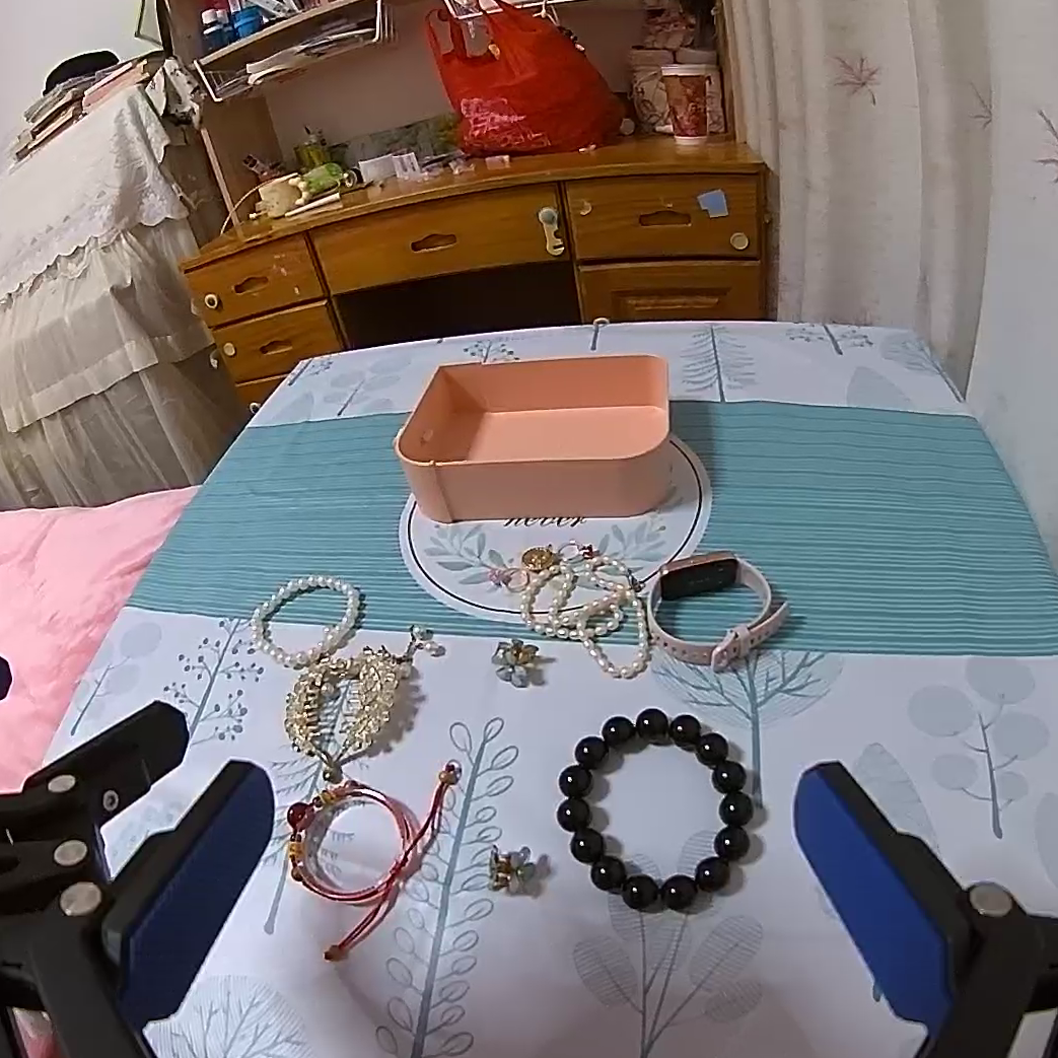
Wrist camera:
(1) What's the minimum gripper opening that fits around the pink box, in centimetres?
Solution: ~19.2 cm
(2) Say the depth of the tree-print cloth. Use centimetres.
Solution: ~19.5 cm
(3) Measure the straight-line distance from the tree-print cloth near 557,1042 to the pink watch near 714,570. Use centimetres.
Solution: ~24.0 cm
